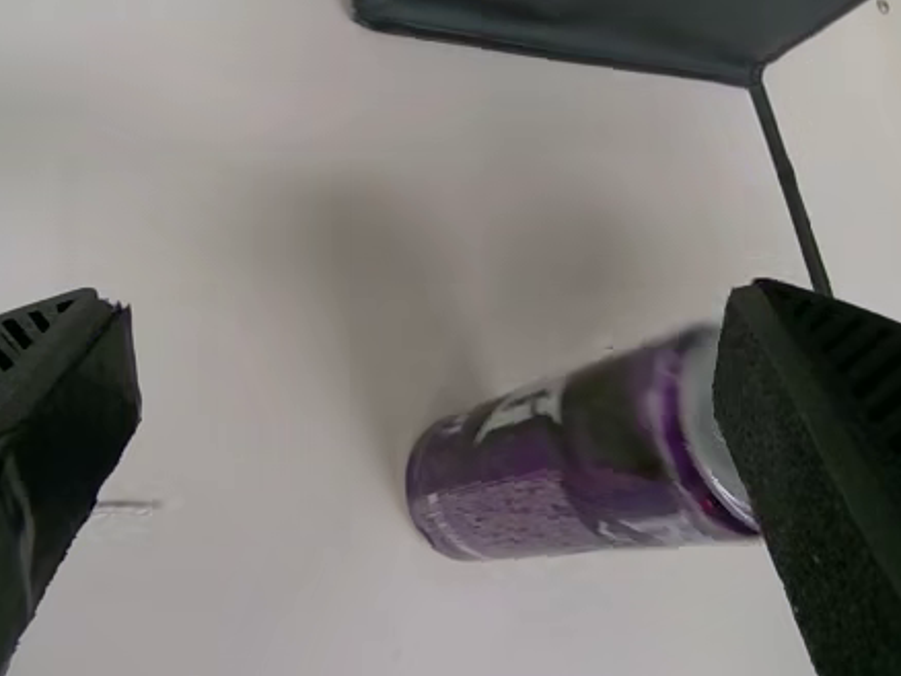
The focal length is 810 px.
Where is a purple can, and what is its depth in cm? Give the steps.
Position in the image: (597, 457)
Endpoints: (554, 379), (589, 550)
Apparent span = √((589 - 554)² + (550 - 379)²) = 175 px
True span ≈ 5.0 cm
Distance = focal length × true span / apparent span = 810 × 5.0 / 175 = 23.1 cm
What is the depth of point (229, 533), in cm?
26.8
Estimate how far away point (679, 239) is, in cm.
43.5
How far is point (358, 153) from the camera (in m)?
0.345
